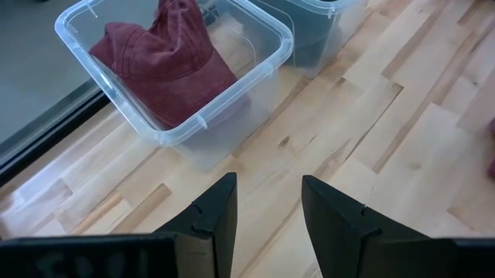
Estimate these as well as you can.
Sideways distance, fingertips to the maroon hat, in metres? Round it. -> Left: 0.11 m.
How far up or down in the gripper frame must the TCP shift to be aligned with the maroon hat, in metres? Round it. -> Up: 0.05 m.
